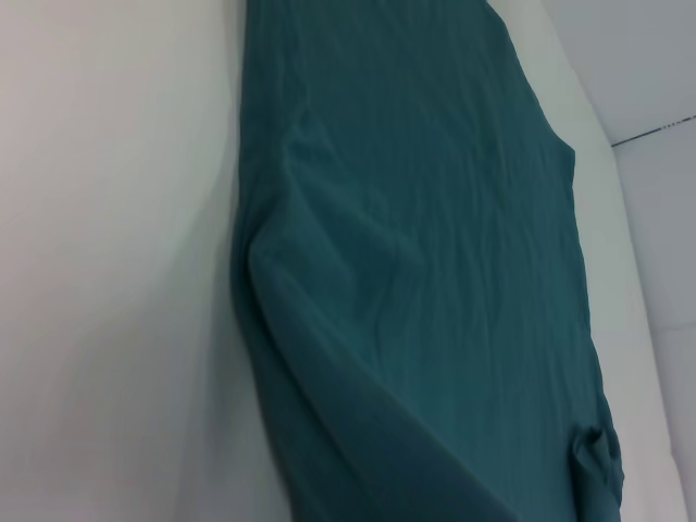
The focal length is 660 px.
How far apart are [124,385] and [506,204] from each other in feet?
1.364

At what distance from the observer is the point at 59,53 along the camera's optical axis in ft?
0.647

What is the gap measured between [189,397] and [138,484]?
0.102 ft

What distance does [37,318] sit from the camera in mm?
168

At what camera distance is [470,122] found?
52.3 centimetres

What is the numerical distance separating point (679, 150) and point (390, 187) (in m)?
0.956

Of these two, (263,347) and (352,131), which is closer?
(263,347)

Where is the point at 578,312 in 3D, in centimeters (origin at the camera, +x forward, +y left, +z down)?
(64.1, -22.8, 4.5)

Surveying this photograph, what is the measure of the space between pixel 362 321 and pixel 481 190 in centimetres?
24.8

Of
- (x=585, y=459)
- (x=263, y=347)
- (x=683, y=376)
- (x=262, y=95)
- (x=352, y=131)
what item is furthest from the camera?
(x=683, y=376)

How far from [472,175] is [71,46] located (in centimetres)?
34.0

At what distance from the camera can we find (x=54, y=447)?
0.163 meters

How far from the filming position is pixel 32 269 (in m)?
0.171

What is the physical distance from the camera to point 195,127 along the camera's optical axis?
0.240 metres

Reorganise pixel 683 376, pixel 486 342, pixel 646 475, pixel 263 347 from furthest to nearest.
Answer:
pixel 683 376
pixel 646 475
pixel 486 342
pixel 263 347

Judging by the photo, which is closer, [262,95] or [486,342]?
[262,95]

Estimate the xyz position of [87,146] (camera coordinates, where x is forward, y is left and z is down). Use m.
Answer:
(0.196, 0.074, -0.035)

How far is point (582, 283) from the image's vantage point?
682 mm

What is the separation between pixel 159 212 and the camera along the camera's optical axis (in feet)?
0.700

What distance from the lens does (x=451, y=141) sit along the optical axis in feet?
1.552

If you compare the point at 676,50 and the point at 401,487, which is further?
the point at 676,50

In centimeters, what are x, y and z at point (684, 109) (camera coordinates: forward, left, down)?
(113.5, -58.3, -26.6)

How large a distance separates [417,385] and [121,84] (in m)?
0.192
